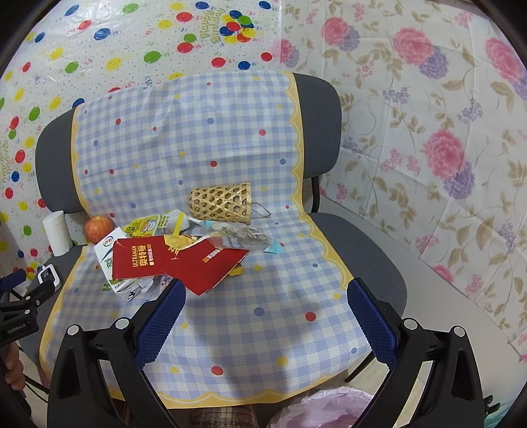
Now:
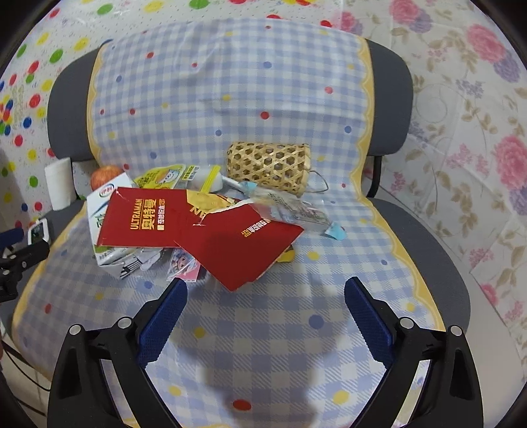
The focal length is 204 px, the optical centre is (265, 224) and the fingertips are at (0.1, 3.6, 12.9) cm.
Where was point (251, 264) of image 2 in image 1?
[209, 279]
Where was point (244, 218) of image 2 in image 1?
[204, 249]
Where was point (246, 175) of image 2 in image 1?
[205, 214]
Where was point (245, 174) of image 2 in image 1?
[205, 214]
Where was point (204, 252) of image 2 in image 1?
[180, 275]
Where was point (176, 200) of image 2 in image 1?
[157, 243]
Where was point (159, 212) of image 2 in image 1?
[148, 253]
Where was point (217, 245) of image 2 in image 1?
[188, 270]
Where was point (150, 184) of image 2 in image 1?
[137, 232]
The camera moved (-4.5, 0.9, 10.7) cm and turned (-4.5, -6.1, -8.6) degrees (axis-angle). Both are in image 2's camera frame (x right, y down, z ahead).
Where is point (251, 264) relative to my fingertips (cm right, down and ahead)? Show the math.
Match in image 1: (209, 279)
Lens distortion: too large to triangulate
Depth: about 17.3 cm
Right of the camera: about -1.3 cm
Down from the camera: about 3.5 cm
From the fingertips = (right, down, depth) - fingertips = (-1.3, 3.5, 17.3) - (0.1, 3.6, 12.9) = (-1.4, -0.1, 4.4) cm
Between the fingers? no
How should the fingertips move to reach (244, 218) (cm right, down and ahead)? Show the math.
Match in image 1: (204, 249)
Lens distortion: too large to triangulate
Depth: about 21.9 cm
Right of the camera = (x - centre x) * depth / focal length = (244 - 265) * 21.9 / 204 = -2.3 cm
Down from the camera = (y - centre y) * depth / focal length = (218 - 224) * 21.9 / 204 = -0.6 cm
From the fingertips = (right, down, depth) - fingertips = (-2.3, -0.6, 21.9) - (0.1, 3.6, 12.9) = (-2.4, -4.2, 9.0) cm
Between the fingers? no
